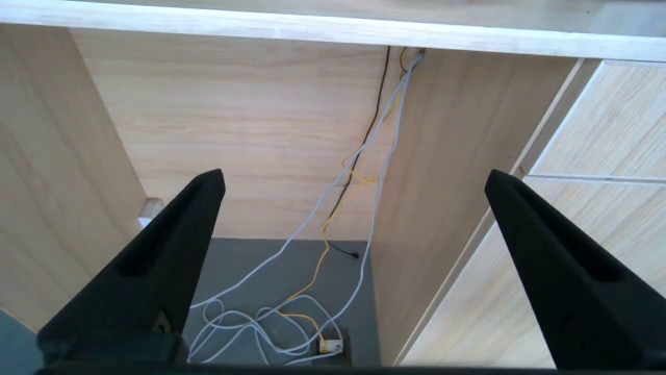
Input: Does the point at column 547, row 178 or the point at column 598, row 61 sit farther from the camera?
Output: the point at column 547, row 178
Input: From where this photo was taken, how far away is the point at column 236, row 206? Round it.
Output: about 48 in
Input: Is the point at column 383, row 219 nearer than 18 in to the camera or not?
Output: no
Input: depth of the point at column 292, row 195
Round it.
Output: about 46 in
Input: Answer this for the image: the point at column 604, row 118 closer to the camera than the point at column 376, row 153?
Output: yes
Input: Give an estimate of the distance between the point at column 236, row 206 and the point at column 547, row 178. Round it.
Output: about 41 in
